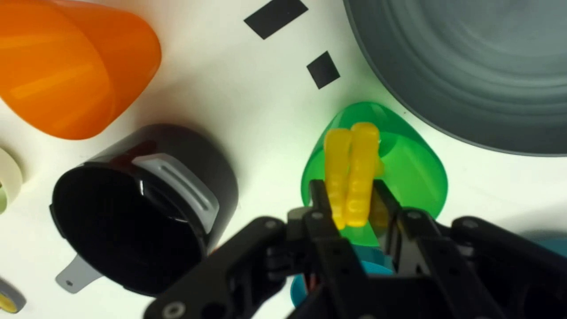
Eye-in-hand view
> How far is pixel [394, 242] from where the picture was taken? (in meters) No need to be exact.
roughly 0.14 meters
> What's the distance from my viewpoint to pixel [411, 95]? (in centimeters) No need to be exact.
roughly 20 centimeters
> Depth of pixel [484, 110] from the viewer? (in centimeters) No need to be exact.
roughly 21 centimeters
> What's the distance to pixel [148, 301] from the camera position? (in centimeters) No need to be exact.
roughly 41 centimeters
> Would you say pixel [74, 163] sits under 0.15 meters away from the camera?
no
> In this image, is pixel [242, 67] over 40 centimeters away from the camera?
no
